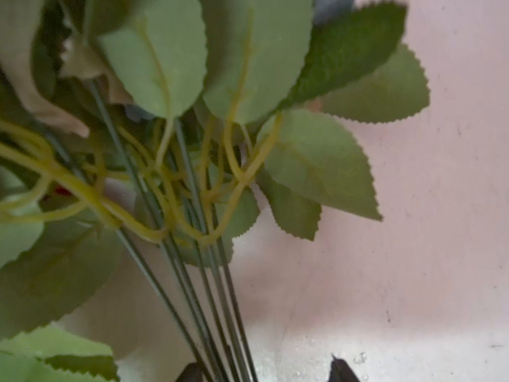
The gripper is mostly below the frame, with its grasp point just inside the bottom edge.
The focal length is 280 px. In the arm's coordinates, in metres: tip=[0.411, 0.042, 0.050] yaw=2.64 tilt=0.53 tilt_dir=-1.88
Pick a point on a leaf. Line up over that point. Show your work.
Leaf: pixel (317, 162)
Where the gripper would land: (272, 336)
Error right in the image ≈ 0.018 m
Error up in the image ≈ 0.066 m
Image right, in the arm's axes = (cos(yaw), sin(yaw)) = (cos(2.64), sin(2.64)) = (-0.877, 0.481)
Image up, in the arm's axes = (-sin(yaw), cos(yaw)) = (-0.481, -0.877)
Move = error right × image right + error up × image up = 0.018 × (-0.877, 0.481) + 0.066 × (-0.481, -0.877) = (-0.048, -0.049) m
Target = tip + move = (0.411, 0.042) + (-0.048, -0.049) = (0.363, -0.007) m
Length of the move = √((-0.048)² + (-0.049)²) = 0.069 m
Lined up before moving (within 0.02 m)? 0.069 ≥ 0.02, so no
